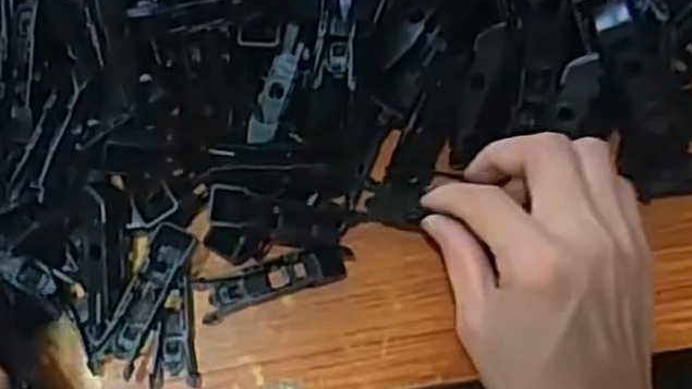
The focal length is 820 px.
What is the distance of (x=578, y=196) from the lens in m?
0.318

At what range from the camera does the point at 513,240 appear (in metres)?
0.305

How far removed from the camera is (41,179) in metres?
0.325

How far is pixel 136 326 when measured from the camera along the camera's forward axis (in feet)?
1.147

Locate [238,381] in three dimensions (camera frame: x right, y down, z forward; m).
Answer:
(-0.050, 0.085, 0.367)

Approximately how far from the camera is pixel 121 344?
0.348 m

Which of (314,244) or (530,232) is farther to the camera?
(314,244)

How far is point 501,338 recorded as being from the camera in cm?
30.9

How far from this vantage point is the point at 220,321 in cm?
37.1

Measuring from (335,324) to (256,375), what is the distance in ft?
0.141

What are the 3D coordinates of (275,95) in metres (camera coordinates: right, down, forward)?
(-0.034, -0.046, 0.375)

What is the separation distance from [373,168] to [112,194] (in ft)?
0.408

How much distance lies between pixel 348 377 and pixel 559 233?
0.120 metres

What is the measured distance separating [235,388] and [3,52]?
0.182 meters

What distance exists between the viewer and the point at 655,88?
0.388 m

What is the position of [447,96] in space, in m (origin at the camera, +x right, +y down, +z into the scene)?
(0.045, -0.046, 0.393)

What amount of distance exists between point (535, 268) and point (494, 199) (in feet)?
0.123

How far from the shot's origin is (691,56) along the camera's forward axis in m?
0.437
